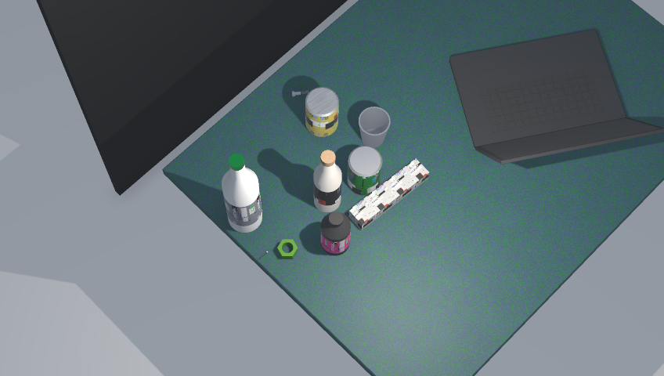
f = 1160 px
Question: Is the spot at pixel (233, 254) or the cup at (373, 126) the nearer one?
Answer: It looks like the cup at (373, 126) is nearer.

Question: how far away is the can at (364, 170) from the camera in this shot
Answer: The can at (364, 170) sits about 249 centimetres away.

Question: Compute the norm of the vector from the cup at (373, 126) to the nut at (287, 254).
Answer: That's roughly 37 centimetres.

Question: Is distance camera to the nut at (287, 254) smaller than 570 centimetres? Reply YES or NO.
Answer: YES

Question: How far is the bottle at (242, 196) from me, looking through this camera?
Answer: Its depth is about 237 centimetres.

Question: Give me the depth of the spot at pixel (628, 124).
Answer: Around 255 centimetres.

